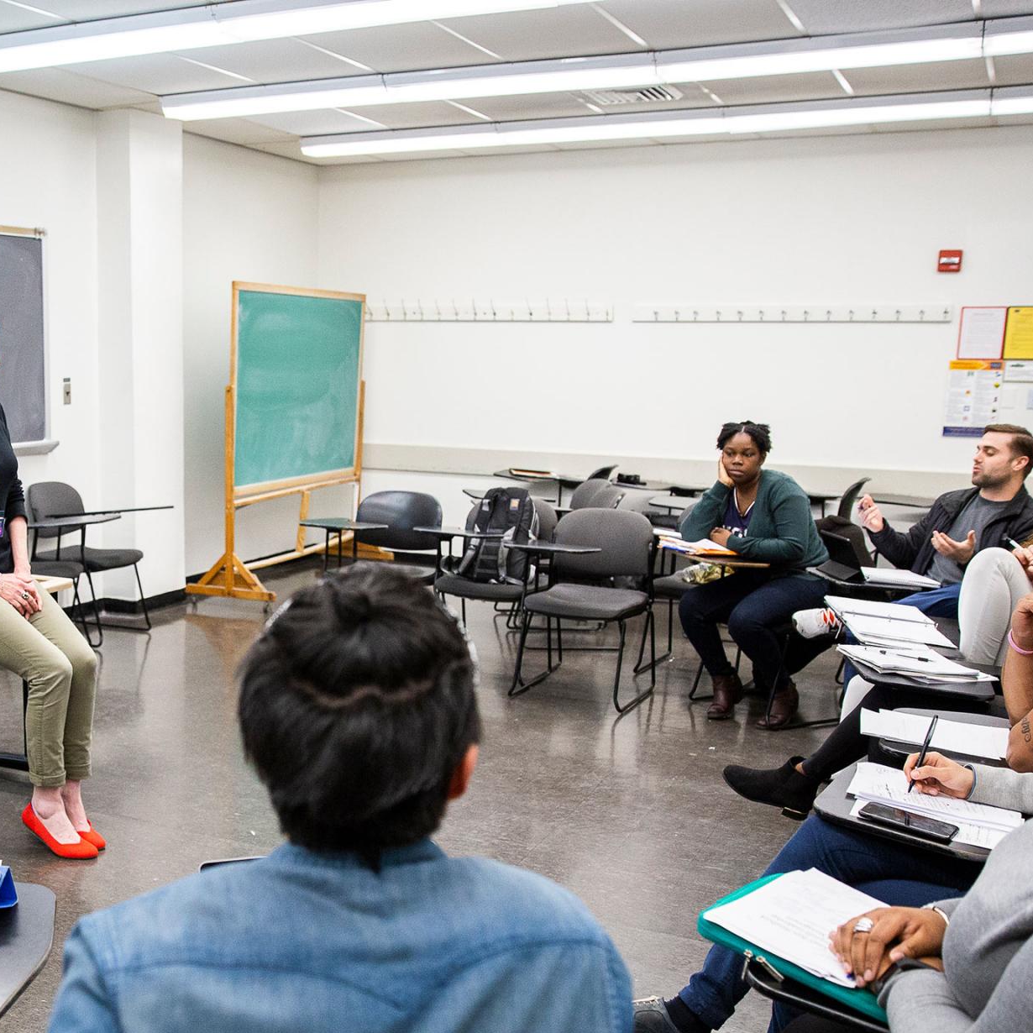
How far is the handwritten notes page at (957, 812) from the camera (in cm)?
209.6
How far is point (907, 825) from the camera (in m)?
2.004
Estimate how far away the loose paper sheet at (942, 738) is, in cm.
252.0
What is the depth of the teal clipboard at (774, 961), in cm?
155.9
